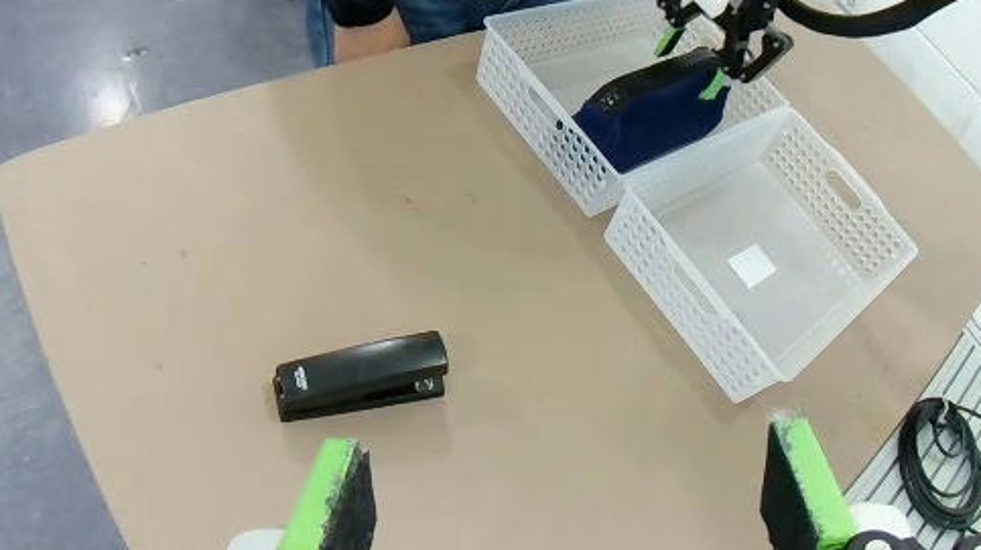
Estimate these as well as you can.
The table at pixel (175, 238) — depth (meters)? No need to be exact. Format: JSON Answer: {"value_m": 0.51}
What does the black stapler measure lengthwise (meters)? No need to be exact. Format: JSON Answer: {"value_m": 0.12}
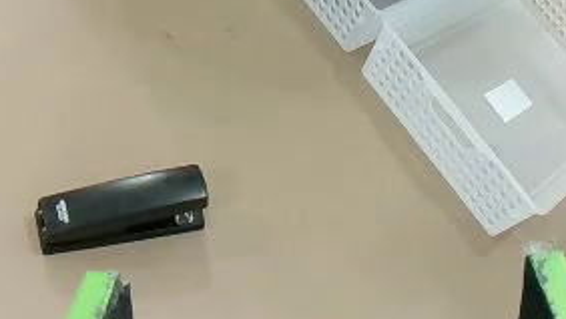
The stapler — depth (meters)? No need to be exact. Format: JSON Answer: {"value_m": 0.47}
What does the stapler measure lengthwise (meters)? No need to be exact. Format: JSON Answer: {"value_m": 0.12}
